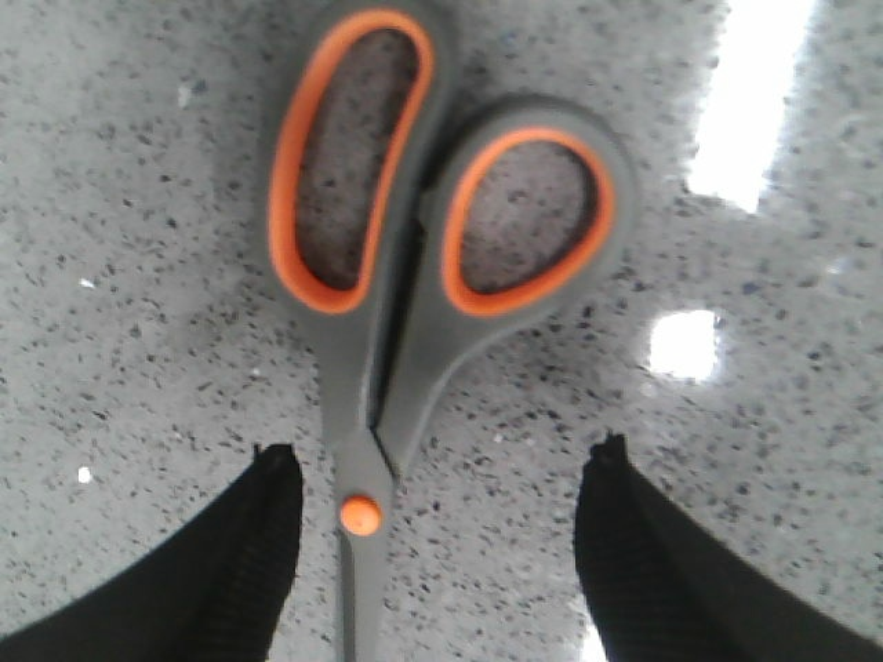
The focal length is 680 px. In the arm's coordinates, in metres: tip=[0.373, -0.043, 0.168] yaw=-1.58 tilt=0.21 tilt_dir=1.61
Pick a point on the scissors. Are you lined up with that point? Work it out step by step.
Scissors: at (388, 337)
Where the gripper would land: (482, 364)
Gap right in the picture ≈ -0.021 m
Gap up in the picture ≈ 0.009 m
Picture right, in the arm's axes = (cos(yaw), sin(yaw)) = (cos(-1.58), sin(-1.58)) = (-0.009, -1.000)
Picture up, in the arm's axes = (-sin(yaw), cos(yaw)) = (1.000, -0.009)
Move = gap right × picture right + gap up × picture up = -0.021 × (-0.009, -1.000) + 0.009 × (1.000, -0.009) = (0.009, 0.021) m
New position = tip + move = (0.373, -0.043) + (0.009, 0.021) = (0.382, -0.022) m
Distance to move = √(0.009² + 0.021²) = 0.023 m
Lined up (within 0.02 m)? 0.023 ≥ 0.02, so no
